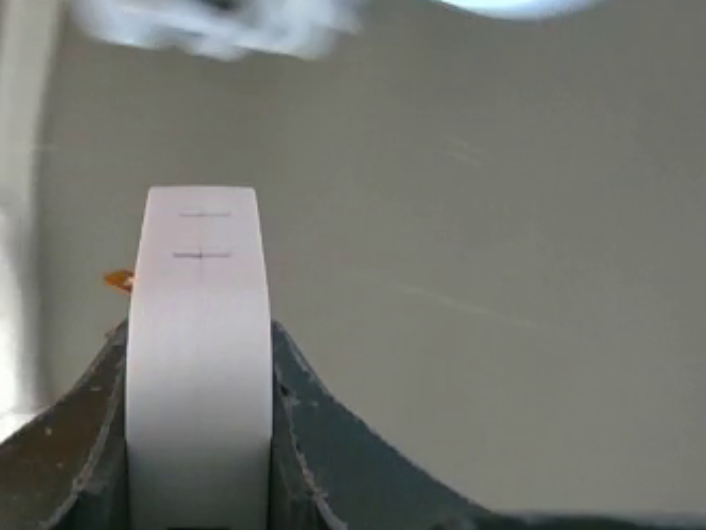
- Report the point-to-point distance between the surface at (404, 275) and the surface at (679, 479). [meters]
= 0.141
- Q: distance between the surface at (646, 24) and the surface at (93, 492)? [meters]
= 0.284
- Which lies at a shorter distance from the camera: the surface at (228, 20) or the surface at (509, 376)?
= surface at (228, 20)
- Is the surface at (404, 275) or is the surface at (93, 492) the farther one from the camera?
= surface at (404, 275)
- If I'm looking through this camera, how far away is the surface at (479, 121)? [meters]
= 0.320
